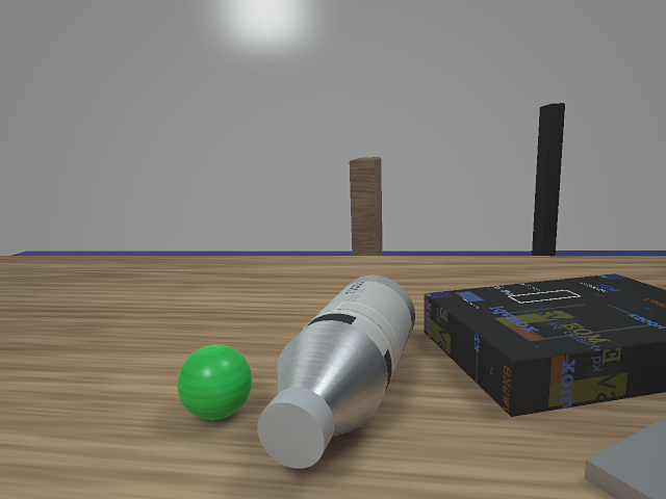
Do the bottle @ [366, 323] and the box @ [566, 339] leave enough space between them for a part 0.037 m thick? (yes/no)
No.
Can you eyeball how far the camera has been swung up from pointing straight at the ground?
78 degrees.
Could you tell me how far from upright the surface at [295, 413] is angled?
0 degrees.
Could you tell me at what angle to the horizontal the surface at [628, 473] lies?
0 degrees.
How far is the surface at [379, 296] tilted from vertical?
65 degrees.
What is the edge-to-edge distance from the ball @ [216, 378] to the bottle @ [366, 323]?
0.018 m.
